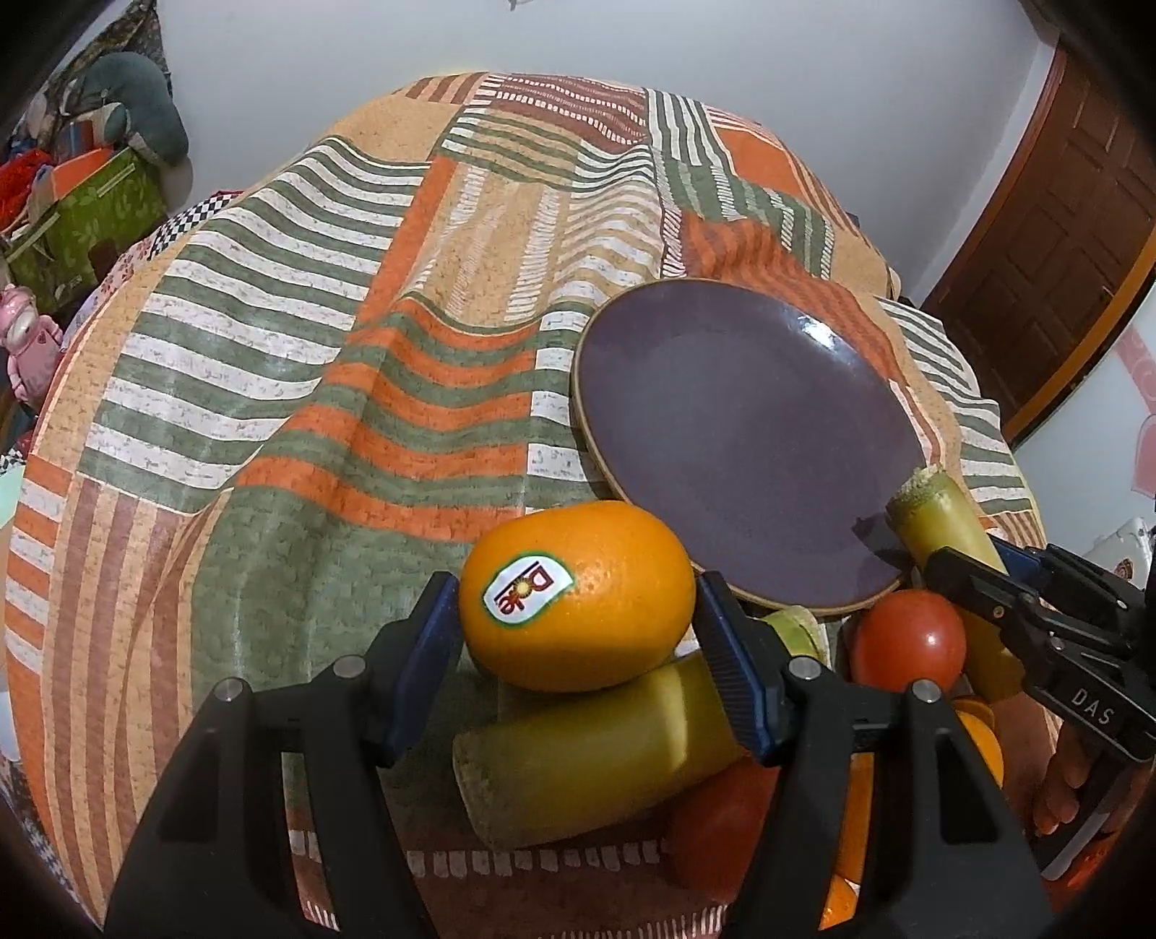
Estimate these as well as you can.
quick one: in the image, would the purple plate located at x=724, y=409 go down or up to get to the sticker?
down
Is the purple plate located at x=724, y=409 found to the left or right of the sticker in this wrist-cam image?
right
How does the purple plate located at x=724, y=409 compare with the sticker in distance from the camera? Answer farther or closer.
farther
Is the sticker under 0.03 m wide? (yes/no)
yes
